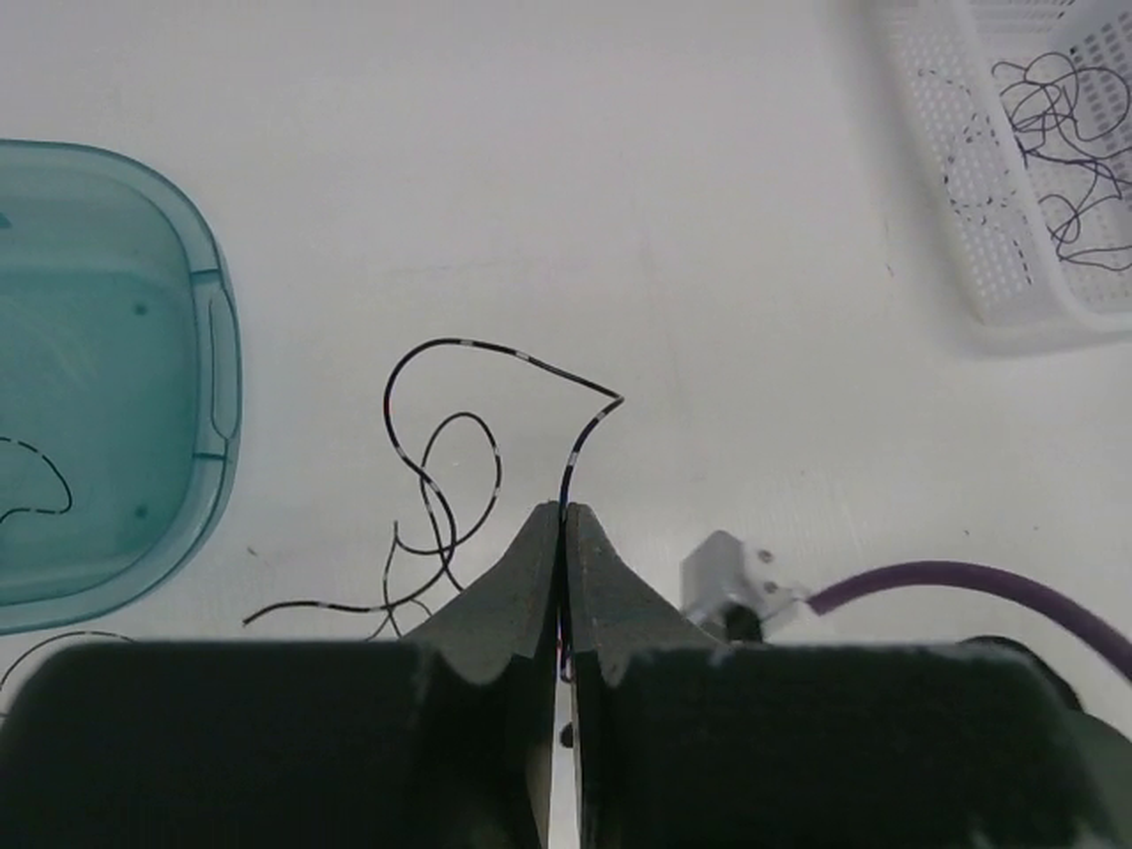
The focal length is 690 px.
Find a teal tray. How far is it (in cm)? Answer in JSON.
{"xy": [119, 331], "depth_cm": 43.5}
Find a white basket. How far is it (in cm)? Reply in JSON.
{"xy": [948, 39], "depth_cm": 52.7}
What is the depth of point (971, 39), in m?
0.498
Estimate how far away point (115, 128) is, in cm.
46.2
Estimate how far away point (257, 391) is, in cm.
44.4
